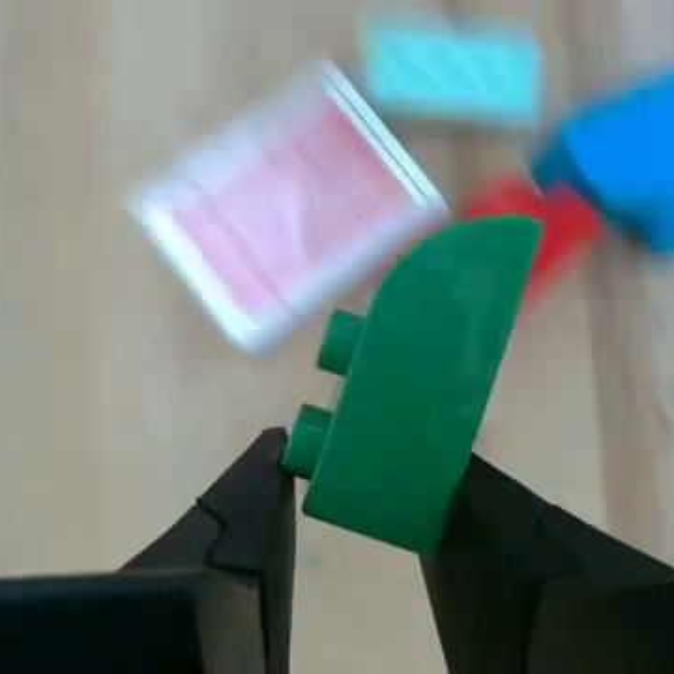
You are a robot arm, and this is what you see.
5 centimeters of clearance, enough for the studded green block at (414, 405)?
yes
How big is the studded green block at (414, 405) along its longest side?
4 centimeters
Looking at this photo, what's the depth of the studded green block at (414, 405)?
8 centimeters
